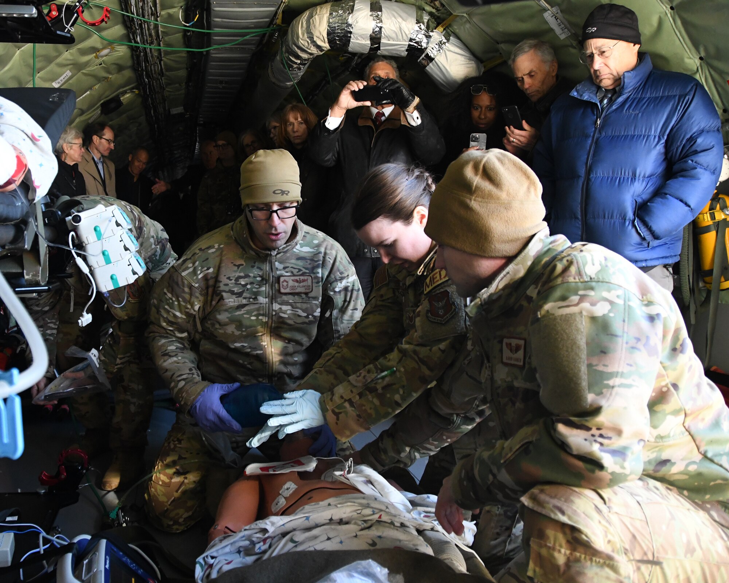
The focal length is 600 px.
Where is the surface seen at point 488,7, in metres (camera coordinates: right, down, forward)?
(0.70, -1.59, 3.38)

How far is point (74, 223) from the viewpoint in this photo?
6.16 ft

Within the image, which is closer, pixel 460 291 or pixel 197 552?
pixel 460 291

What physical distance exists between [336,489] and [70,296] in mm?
1822

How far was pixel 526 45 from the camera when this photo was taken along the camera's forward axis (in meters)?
3.05

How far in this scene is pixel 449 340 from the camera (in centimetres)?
176

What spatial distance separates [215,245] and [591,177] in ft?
5.35

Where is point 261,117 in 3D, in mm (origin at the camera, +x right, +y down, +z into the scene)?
(-929, -1580, 5457)

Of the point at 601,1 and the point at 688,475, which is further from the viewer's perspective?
the point at 601,1

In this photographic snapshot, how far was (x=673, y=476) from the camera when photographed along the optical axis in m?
1.26

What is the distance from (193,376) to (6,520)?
0.75 meters

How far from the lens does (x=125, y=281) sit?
196 cm

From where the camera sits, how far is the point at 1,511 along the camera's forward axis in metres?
2.07

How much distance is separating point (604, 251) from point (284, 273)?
1.54m

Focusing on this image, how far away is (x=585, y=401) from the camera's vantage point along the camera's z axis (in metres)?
1.10

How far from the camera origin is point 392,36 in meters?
3.65

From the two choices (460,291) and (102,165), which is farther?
(102,165)

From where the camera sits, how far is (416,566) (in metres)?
1.35

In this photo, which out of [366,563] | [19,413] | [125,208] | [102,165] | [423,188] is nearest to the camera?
[19,413]

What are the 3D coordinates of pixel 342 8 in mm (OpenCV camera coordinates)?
(-134, -1715, 3650)

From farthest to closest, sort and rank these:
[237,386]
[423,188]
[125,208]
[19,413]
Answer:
[125,208], [237,386], [423,188], [19,413]

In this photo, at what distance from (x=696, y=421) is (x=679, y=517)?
7.8 inches

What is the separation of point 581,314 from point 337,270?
62.0 inches
